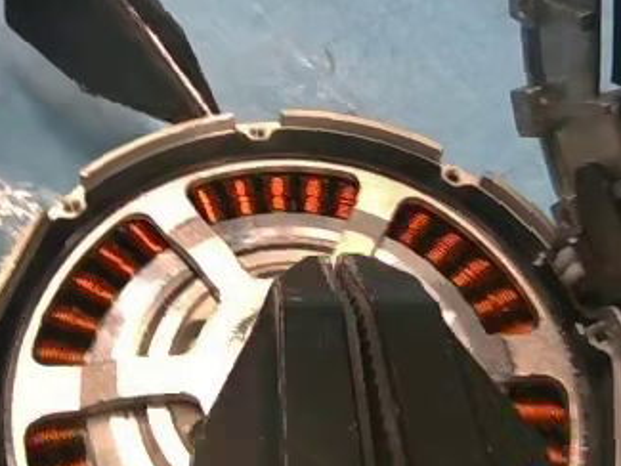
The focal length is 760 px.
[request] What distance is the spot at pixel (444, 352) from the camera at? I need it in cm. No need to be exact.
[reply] 8 centimetres
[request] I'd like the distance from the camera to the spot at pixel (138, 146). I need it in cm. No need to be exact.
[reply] 12 centimetres
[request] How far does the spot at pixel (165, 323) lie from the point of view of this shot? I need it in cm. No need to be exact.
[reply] 11 centimetres
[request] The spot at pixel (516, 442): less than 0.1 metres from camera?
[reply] yes
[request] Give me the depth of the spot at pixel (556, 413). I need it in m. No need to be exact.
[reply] 0.11 metres
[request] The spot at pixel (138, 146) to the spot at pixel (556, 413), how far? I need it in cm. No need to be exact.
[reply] 7 centimetres
